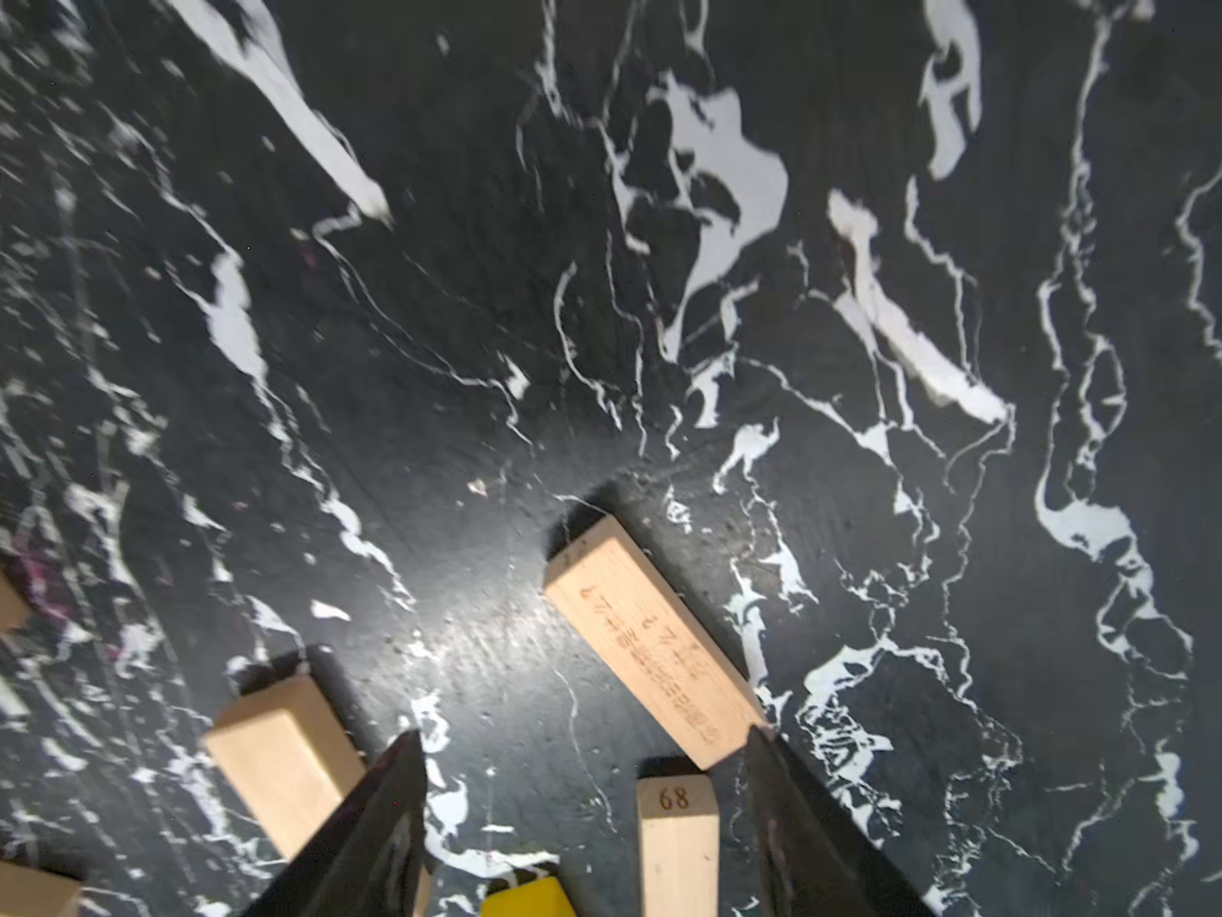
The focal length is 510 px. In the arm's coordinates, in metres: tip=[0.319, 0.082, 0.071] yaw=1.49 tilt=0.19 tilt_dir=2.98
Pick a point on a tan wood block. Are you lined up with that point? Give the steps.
Tan wood block: at (609, 594)
Going straight down, the gripper lands at: (592, 615)
Offset right in the image ≈ 0.004 m
Offset up in the image ≈ 0.006 m
Image right, in the arm's axes = (cos(yaw), sin(yaw)) = (cos(1.49), sin(1.49)) = (0.081, 0.997)
Image up, in the arm's axes = (-sin(yaw), cos(yaw)) = (-0.997, 0.081)
Move = offset right × image right + offset up × image up = 0.004 × (0.081, 0.997) + 0.006 × (-0.997, 0.081) = (-0.006, 0.004) m
Goal = tip + move = (0.319, 0.082) + (-0.006, 0.004) = (0.313, 0.086) m
Length of the move = √((-0.006)² + 0.004²) = 0.007 m
Lined up (within 0.02 m)? 0.007 < 0.02, so yes
